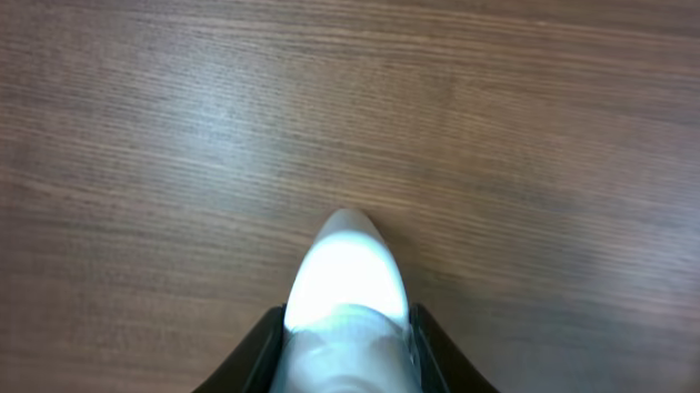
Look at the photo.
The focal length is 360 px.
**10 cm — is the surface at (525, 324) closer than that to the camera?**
no

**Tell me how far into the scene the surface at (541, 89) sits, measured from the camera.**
Close to 17.7 cm.

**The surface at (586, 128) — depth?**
Somewhere near 17.7 cm.

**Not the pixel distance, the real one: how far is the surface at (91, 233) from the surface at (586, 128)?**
It's about 25.4 cm.

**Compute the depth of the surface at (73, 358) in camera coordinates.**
Somewhere near 18.4 cm.

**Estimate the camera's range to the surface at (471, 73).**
17.6 cm.

